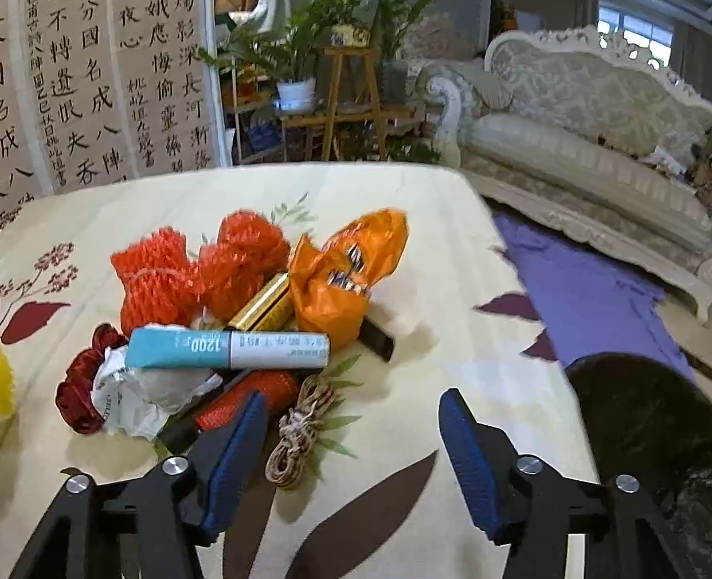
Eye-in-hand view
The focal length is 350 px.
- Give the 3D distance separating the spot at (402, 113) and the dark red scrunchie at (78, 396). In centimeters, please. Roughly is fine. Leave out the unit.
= 150
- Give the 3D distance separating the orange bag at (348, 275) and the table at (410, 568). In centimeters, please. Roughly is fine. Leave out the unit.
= 14
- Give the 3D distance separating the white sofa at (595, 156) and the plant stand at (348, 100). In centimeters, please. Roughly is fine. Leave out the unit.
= 108
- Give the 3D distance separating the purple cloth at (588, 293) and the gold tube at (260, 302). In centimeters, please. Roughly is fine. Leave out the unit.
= 139
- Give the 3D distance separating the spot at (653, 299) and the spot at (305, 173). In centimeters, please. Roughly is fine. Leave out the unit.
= 160
